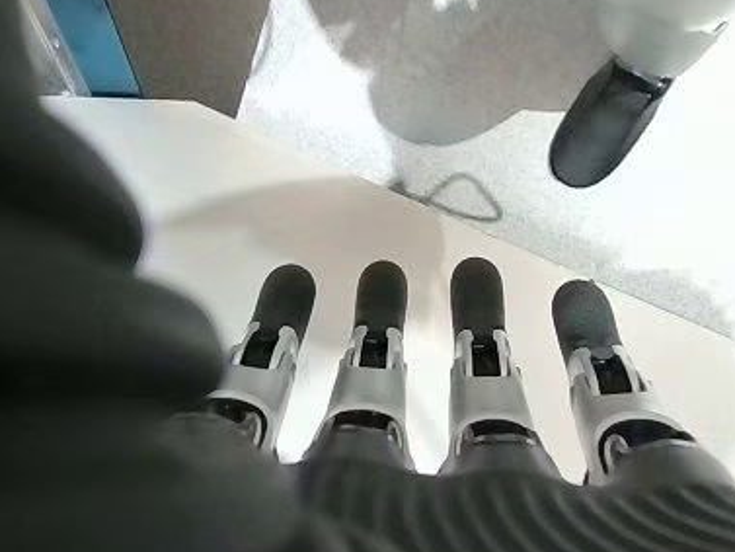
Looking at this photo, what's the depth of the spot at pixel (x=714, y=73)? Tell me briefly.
0.495 meters, roughly.
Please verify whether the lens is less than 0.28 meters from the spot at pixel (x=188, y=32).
no
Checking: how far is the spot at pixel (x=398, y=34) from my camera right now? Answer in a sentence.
It's roughly 0.557 meters from the lens.
